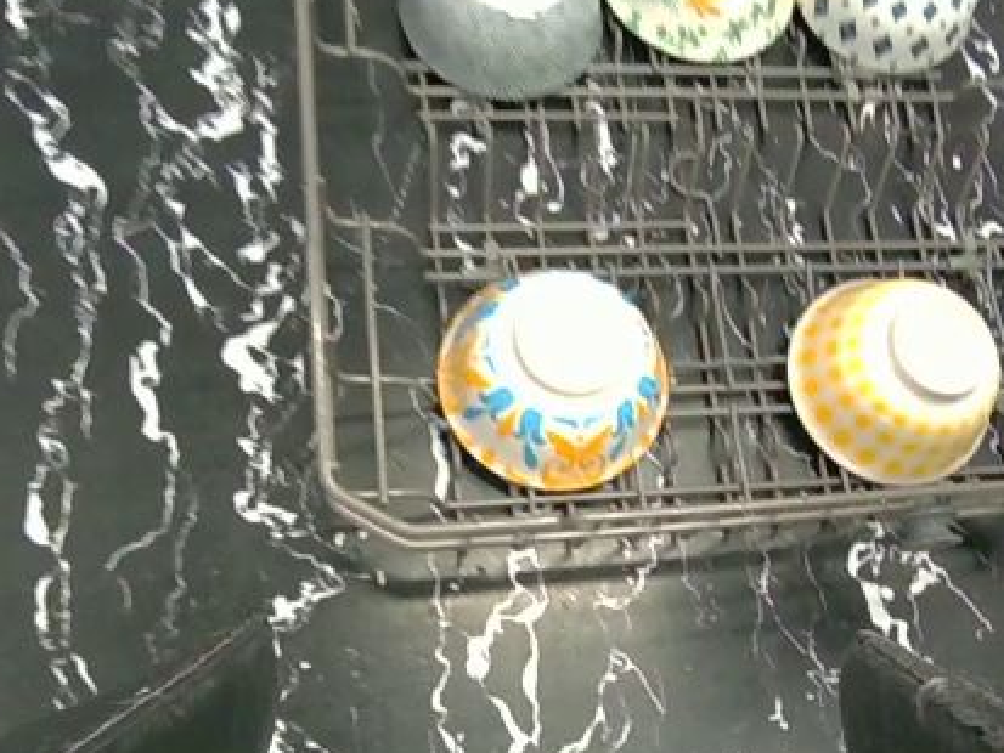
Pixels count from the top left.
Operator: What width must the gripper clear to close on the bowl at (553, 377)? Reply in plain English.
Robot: In reality, the bowl at (553, 377) is 111 millimeters wide.
